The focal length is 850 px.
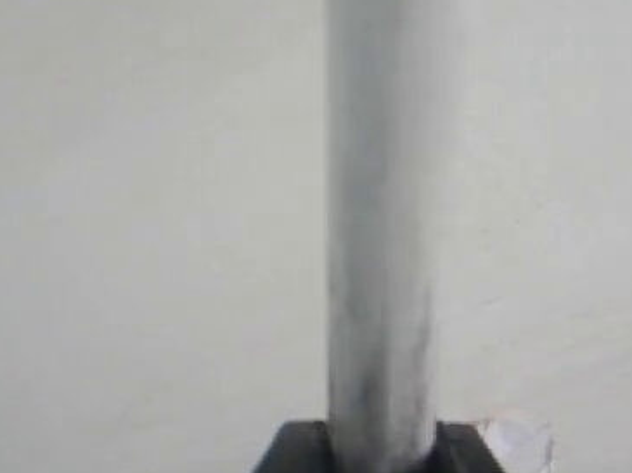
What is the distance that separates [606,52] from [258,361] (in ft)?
0.352

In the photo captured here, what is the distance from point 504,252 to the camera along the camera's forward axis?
0.198 m

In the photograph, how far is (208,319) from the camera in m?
0.204

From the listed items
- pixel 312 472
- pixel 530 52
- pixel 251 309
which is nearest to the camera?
pixel 312 472

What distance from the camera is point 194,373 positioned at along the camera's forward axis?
0.209 meters

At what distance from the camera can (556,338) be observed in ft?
0.675

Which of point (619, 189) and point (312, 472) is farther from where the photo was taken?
point (619, 189)

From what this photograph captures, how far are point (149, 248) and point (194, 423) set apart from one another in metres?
0.047

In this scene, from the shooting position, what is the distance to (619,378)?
21.0cm

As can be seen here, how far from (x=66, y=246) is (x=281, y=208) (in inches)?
1.94

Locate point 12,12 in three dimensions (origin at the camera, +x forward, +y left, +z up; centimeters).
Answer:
(18.2, 6.2, 4.6)

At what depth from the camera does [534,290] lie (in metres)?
0.201

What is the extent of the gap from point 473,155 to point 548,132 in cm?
1.7

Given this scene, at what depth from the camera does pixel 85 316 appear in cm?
20.4

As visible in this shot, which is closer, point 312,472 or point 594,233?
point 312,472

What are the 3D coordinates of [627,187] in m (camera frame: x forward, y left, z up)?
(0.193, -0.072, 0.011)

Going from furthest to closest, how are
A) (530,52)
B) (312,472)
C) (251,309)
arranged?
(251,309) → (530,52) → (312,472)

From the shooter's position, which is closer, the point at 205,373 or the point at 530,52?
the point at 530,52

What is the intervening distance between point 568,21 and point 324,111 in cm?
5.6

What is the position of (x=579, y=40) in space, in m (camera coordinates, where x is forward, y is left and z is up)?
(0.183, -0.057, 0.042)

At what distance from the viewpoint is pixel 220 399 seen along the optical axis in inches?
8.32

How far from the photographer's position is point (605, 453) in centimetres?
21.7

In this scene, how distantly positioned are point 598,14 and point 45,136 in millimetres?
122
